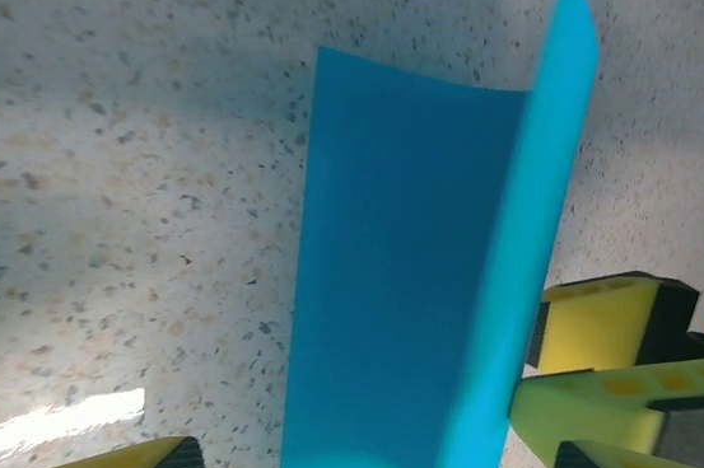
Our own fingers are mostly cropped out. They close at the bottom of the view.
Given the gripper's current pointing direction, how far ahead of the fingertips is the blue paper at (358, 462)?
about 7.6 cm
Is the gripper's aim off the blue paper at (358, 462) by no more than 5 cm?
no
